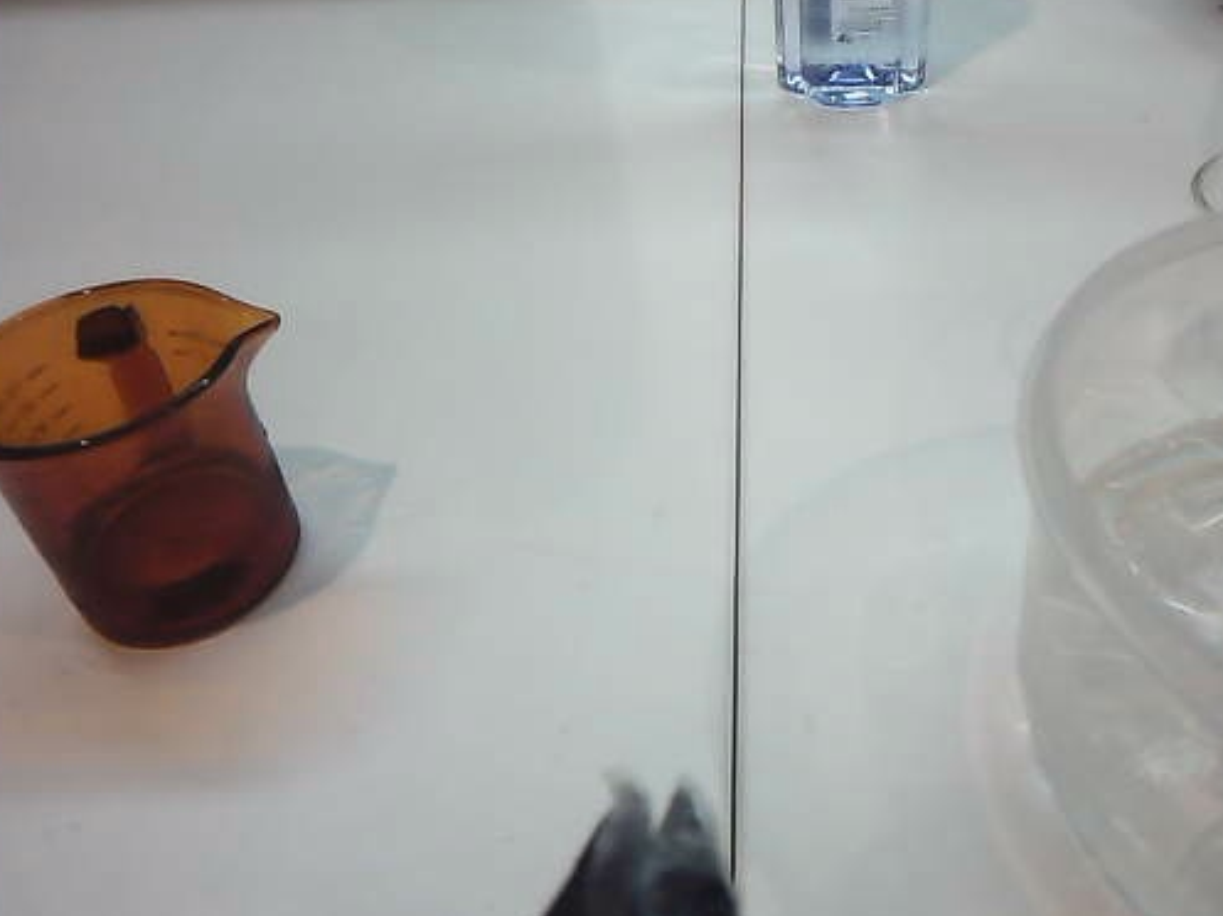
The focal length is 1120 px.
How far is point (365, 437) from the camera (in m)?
0.30
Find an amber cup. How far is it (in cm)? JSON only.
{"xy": [168, 528], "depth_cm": 23.5}
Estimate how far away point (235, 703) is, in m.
0.24
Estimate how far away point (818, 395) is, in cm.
30.8
